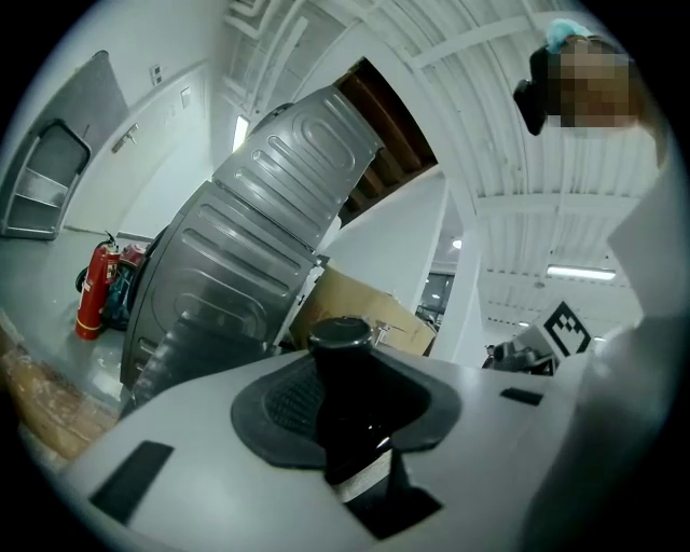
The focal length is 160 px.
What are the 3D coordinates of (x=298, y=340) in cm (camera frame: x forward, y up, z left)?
(81.4, -37.5, 23.6)

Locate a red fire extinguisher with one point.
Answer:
(94,288)

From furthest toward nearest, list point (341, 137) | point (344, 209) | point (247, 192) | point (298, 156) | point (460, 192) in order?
point (344, 209), point (460, 192), point (341, 137), point (298, 156), point (247, 192)

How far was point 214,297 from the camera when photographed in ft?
1.466

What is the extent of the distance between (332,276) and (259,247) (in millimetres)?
414

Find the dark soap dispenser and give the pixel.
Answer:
(340,340)

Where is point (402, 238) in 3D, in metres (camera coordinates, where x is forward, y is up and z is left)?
(1.489, 0.302, -0.580)

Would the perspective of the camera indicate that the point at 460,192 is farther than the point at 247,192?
Yes

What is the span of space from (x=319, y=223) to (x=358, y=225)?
1.579m

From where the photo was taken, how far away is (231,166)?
16.84 inches

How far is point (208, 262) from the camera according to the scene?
0.431 metres

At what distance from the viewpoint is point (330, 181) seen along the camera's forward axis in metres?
0.667

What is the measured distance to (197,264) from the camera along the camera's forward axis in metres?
0.411

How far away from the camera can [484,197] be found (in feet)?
5.075

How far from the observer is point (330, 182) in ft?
2.192

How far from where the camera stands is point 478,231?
176.4cm

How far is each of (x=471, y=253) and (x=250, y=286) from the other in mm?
2294

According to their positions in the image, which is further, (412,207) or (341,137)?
(412,207)

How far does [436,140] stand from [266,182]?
5.183 feet
